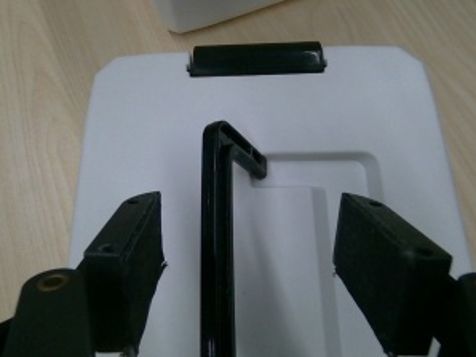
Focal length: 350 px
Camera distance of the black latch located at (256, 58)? It's about 7.0 inches away.
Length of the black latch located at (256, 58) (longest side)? Somewhere around 2.7 inches.
